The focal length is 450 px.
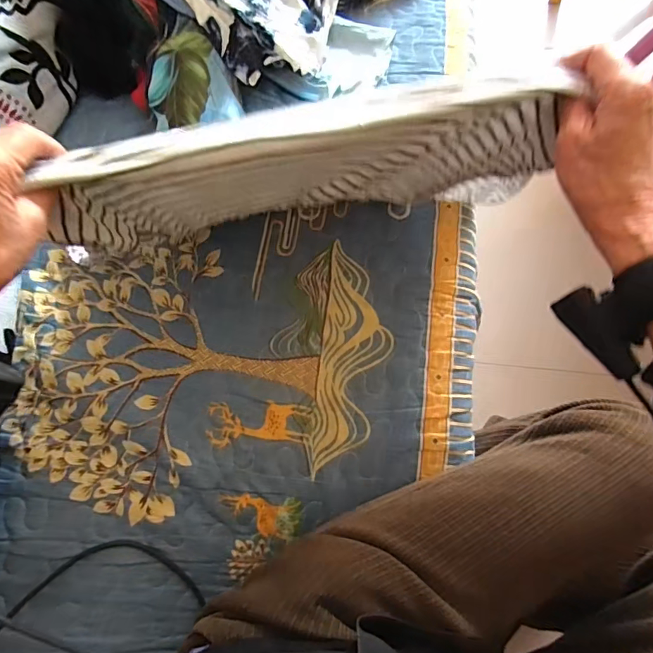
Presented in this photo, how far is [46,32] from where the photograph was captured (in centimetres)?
50.4

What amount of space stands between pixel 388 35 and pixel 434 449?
51.0 cm

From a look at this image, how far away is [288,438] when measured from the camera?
45.7 centimetres

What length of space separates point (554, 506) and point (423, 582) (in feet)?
0.40

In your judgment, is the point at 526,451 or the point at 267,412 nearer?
the point at 526,451

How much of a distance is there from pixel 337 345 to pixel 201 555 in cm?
24.6

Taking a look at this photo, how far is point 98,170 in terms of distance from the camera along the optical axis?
0.988 feet

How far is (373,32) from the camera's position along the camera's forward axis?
57.7 cm

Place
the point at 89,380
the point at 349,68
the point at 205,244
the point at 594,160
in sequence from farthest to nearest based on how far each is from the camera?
the point at 349,68
the point at 205,244
the point at 89,380
the point at 594,160

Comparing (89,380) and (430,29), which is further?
(430,29)

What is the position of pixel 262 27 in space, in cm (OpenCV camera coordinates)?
(-7.4, -34.5, 51.7)

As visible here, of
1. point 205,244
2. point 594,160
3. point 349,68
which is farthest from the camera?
point 349,68

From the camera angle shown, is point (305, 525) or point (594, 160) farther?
point (305, 525)

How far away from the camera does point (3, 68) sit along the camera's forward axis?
469 millimetres

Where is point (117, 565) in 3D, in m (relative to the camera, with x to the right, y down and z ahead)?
(-0.199, 0.227, 0.426)

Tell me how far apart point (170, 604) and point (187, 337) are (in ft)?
0.85

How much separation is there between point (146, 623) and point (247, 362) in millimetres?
261

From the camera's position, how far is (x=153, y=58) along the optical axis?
1.689ft

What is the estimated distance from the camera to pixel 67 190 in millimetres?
340

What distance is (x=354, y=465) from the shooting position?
469mm

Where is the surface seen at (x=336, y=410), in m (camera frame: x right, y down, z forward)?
(0.011, 0.088, 0.467)

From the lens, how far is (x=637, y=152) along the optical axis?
11.08 inches

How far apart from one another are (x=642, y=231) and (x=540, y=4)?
120.3 cm
